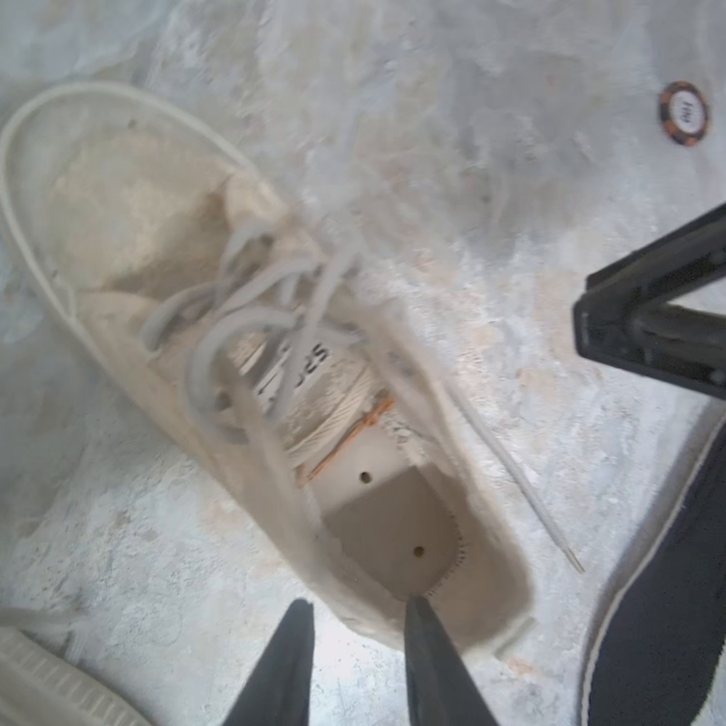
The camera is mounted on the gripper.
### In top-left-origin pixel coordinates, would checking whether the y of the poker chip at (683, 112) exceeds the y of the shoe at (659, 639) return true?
no

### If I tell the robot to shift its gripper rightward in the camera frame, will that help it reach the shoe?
yes

